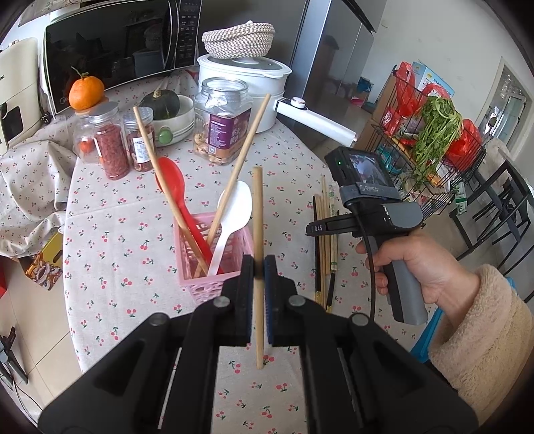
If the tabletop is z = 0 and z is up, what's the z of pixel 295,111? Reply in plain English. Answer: Relative to the tabletop, the height of pixel 295,111 is 98 millimeters.
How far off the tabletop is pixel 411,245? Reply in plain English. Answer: Relative to the tabletop, the height of pixel 411,245 is 162 millimeters.
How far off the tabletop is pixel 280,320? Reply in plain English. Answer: Measured up from the tabletop, pixel 280,320 is at 189 millimeters.
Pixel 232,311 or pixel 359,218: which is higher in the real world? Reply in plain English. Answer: The one that's higher is pixel 232,311.
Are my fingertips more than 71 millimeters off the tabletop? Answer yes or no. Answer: yes
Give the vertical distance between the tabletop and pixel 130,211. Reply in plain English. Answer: Pixel 130,211 is 0 millimeters above the tabletop.
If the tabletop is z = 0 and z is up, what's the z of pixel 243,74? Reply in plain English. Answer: Relative to the tabletop, the height of pixel 243,74 is 169 millimeters.
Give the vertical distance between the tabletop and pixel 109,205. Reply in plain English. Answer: Pixel 109,205 is 0 millimeters above the tabletop.
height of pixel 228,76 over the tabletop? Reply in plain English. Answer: Pixel 228,76 is 160 millimeters above the tabletop.
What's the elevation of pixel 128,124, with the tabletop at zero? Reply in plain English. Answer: Pixel 128,124 is 110 millimeters above the tabletop.
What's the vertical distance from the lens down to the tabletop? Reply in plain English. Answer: The lens's height over the tabletop is 271 millimeters.
